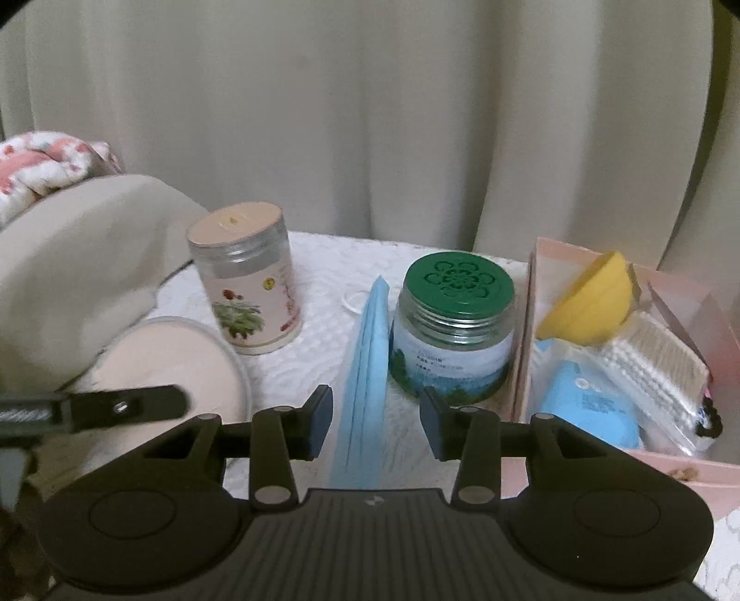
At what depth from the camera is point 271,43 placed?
0.897 ft

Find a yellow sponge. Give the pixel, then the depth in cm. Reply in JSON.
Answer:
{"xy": [591, 301], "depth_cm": 20.2}

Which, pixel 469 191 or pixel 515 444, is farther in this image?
pixel 469 191

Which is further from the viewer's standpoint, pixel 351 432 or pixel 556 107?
pixel 556 107

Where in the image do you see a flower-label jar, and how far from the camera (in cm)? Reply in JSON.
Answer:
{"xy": [244, 287], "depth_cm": 22.0}

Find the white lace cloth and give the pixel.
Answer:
(323, 268)

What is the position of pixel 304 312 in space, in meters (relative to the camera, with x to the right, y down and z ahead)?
(-0.063, -0.003, 0.300)

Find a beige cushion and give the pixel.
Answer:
(69, 287)

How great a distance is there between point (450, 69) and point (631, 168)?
0.699 feet

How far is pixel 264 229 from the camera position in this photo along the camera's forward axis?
20.9 cm

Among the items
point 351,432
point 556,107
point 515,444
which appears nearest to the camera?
point 515,444

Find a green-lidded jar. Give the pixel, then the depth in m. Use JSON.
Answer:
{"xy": [456, 323], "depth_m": 0.176}

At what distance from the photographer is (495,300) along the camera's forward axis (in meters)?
0.18

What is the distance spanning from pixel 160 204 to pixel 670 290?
1.710ft

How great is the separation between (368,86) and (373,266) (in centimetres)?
18.7

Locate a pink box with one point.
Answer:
[527,323]

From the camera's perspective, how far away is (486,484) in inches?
2.33

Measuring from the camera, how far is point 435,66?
0.26m

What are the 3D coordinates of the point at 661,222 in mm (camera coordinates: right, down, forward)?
(323, -105, 284)

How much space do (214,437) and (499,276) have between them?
0.17 meters

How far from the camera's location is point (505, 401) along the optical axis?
20.5cm

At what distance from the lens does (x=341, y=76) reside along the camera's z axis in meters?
0.29

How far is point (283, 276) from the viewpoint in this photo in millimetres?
240
